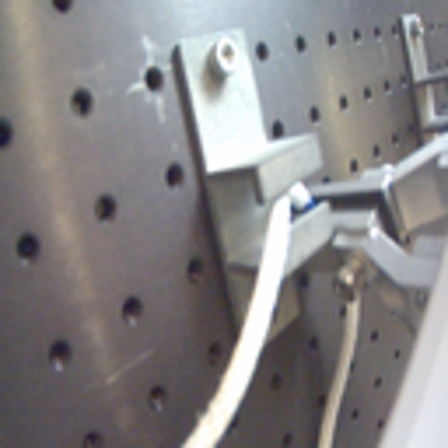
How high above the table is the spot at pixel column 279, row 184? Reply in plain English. The spot at pixel column 279, row 184 is 1.1 inches above the table.
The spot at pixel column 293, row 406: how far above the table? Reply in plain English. Relative to the table, the height of the spot at pixel column 293, row 406 is 0.0 inches.
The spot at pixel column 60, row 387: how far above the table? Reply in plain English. Relative to the table, the height of the spot at pixel column 60, row 387 is 0.0 inches.
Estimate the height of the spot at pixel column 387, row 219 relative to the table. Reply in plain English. Relative to the table, the height of the spot at pixel column 387, row 219 is 1.8 inches.
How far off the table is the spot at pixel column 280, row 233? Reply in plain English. Measured up from the table, the spot at pixel column 280, row 233 is at 1.1 inches.
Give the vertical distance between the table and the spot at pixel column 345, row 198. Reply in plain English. Relative to the table, the height of the spot at pixel column 345, row 198 is 1.2 inches.
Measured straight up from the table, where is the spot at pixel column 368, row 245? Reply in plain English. Measured up from the table, the spot at pixel column 368, row 245 is at 1.9 inches.
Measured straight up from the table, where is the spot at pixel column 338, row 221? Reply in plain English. Relative to the table, the height of the spot at pixel column 338, row 221 is 1.3 inches.
